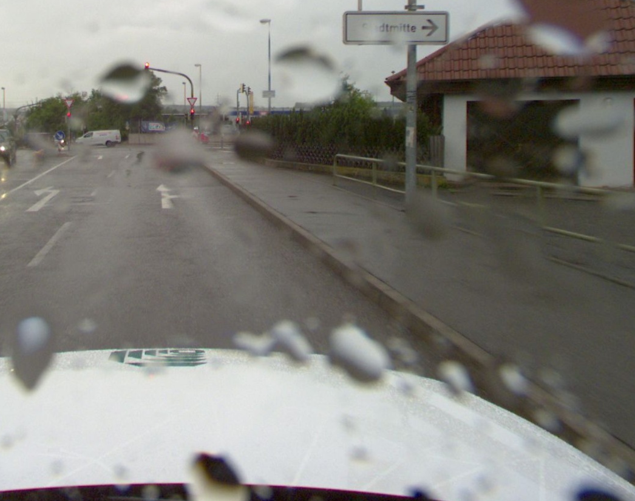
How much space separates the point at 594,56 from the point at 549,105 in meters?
1.47

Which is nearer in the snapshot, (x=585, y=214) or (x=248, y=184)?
(x=585, y=214)

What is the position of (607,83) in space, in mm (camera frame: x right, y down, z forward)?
(6572, -4018, 15864)

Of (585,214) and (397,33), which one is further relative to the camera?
(585,214)

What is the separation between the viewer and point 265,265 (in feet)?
21.7

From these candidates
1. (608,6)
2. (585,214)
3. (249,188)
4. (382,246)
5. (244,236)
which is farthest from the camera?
(608,6)

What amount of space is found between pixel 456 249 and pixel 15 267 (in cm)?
493

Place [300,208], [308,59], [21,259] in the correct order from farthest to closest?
[300,208], [308,59], [21,259]

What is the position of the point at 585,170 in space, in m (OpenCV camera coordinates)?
(6.19, -2.08, 16.60)

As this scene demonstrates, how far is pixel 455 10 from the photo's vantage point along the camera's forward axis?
9.18 meters

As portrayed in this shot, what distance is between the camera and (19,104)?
3099 cm

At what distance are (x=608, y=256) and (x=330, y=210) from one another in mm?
3593

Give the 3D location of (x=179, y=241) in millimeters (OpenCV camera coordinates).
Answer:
(-1814, -66, 7726)

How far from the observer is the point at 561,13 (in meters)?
16.5

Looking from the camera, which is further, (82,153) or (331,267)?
(82,153)

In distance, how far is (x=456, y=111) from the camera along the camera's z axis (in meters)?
16.8

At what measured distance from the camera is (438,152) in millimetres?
14978

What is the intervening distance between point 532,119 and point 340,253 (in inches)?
459

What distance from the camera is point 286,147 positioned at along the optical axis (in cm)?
1924

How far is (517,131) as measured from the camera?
55.3 ft

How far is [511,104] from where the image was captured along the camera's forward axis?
16767 mm

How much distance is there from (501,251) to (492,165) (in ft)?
34.4

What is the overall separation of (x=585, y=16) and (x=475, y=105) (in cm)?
329
